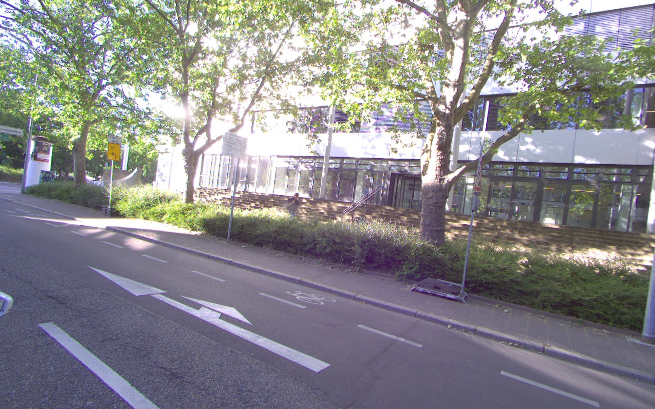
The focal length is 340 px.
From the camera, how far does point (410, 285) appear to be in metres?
8.00

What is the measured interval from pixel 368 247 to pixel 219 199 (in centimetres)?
1667

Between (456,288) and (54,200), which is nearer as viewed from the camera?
(456,288)

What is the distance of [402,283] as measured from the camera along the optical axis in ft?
26.5

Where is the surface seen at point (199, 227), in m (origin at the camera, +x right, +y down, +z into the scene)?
(-4.80, 0.49, 12.51)

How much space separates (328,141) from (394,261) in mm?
12889

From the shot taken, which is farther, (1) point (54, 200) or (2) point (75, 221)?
(1) point (54, 200)

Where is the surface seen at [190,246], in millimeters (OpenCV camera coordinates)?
(-4174, 945, 10136)

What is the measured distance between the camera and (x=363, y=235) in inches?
354

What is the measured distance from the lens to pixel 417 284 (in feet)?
26.3

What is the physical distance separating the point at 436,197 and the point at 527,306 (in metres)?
3.08

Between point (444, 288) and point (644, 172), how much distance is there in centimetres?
2030

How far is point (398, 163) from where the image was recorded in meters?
27.2

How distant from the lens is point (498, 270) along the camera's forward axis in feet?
24.6

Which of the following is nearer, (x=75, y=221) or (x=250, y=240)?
(x=250, y=240)

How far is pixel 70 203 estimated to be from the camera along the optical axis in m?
18.2

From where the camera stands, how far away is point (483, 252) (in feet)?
27.1

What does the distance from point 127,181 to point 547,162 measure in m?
22.3

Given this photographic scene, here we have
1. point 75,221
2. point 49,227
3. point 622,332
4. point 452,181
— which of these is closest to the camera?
point 622,332

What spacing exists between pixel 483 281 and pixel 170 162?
116ft

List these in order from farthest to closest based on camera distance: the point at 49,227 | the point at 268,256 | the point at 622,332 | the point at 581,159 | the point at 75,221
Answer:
the point at 581,159
the point at 75,221
the point at 49,227
the point at 268,256
the point at 622,332

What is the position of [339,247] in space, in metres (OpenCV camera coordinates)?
(0.30, 0.91, 9.39)

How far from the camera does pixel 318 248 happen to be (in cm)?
938
